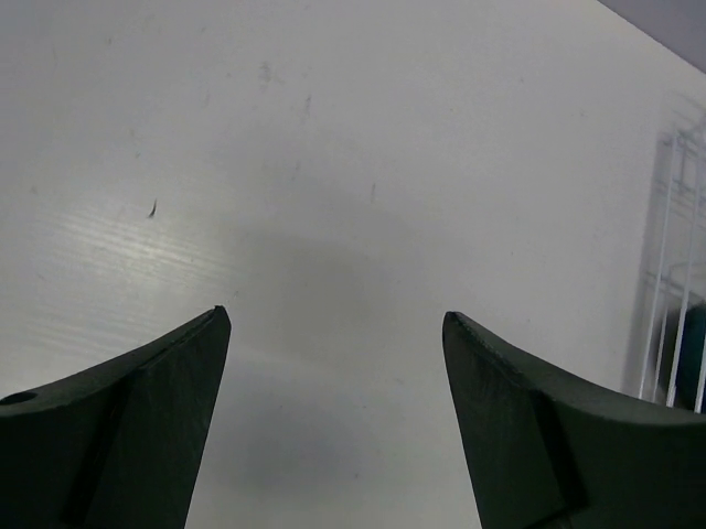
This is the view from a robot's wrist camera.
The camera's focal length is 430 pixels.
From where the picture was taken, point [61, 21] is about 28.5 cm away.
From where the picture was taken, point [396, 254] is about 35.5 cm away.
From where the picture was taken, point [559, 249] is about 41.8 cm away.
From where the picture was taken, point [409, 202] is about 36.4 cm away.
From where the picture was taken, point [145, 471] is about 9.1 cm away.
